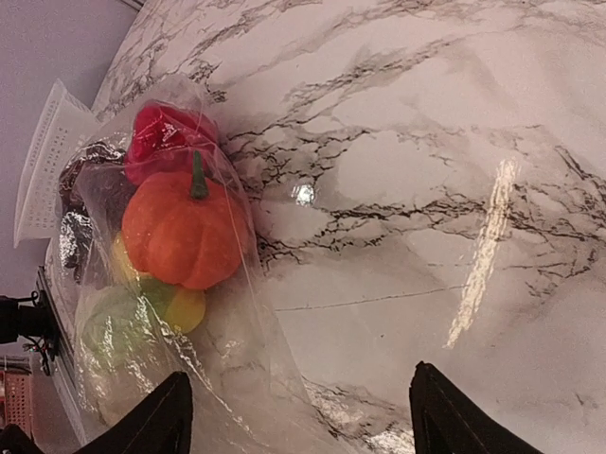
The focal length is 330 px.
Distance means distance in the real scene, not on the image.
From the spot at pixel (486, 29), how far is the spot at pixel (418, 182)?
~10.6 cm
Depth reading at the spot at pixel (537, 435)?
~9.5 cm
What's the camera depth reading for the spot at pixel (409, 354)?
~14.2 cm
